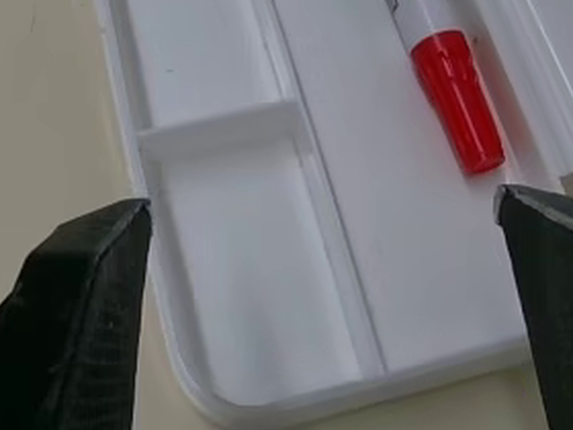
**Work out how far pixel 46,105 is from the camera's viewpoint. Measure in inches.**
7.3 inches.

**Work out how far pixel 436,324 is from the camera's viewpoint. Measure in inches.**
6.8 inches.

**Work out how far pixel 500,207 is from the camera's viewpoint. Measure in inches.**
4.4 inches.

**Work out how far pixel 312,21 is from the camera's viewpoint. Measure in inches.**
7.6 inches.

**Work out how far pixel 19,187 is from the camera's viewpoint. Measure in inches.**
7.0 inches.

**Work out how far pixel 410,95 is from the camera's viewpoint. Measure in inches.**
7.4 inches.

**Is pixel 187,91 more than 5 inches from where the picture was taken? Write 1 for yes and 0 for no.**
1

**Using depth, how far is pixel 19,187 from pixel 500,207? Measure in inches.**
4.4 inches.

